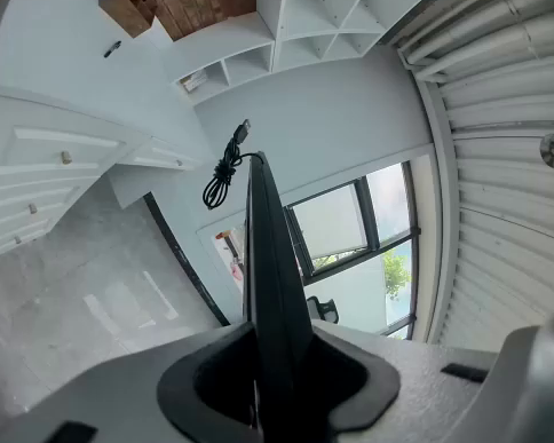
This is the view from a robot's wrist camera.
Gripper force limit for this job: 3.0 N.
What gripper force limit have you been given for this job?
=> My gripper force limit is 3.0 N.
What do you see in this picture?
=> I see a tilted wide-angle view of a bright room, with a dark gripper in front and a coiled black cable near its tip.
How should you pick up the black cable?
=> Gently, by the coiled bundle, not the plug.
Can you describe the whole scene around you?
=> The view is a strongly tilted, wide-angle look at a room with white drawers, open white shelving and a pale, shiny floor. Dark-framed windows let in daylight beneath a white ribbed ceiling with pipes. My dark gripper rises through the middle, and a bundled black cable is near its tip.
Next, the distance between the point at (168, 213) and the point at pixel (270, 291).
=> 1.50 metres
